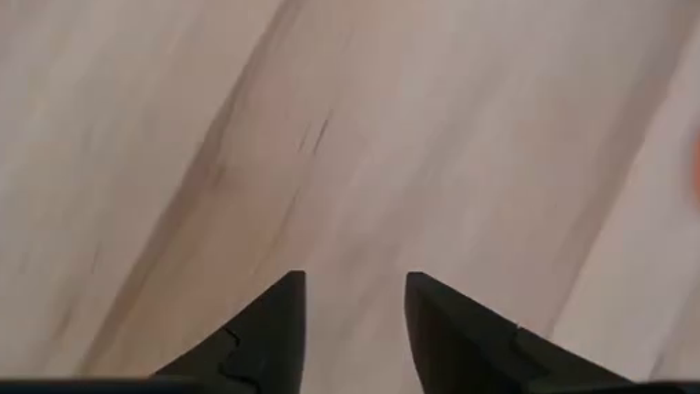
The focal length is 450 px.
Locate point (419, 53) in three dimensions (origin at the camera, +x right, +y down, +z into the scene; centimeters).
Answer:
(2.3, -4.7, 15.1)

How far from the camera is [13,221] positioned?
119mm

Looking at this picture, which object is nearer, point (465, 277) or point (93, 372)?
point (93, 372)

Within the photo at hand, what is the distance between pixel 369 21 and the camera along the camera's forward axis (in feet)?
0.482

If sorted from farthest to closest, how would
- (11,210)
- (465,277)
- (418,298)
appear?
1. (465,277)
2. (11,210)
3. (418,298)

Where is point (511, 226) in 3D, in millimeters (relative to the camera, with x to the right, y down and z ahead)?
(56, 10, 158)

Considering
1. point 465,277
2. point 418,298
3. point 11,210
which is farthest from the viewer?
point 465,277

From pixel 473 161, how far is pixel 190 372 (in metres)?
0.120

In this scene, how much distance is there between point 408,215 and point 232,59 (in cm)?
7.4

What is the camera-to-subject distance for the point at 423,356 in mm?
92

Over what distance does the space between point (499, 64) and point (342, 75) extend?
0.182 ft

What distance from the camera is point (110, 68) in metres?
0.127

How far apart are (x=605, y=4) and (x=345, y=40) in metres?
0.098

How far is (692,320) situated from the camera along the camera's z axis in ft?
0.577

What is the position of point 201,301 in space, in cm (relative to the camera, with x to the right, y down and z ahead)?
(-4.5, 3.2, 13.1)

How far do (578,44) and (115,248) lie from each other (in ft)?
0.556

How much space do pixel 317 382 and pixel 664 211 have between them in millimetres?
142

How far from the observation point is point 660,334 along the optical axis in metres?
0.172

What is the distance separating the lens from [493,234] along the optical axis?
15.6 cm

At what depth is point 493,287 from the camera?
6.12 inches

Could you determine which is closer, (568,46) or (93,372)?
(93,372)

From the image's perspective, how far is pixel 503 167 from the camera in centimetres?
15.7

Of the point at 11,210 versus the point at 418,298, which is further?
the point at 11,210
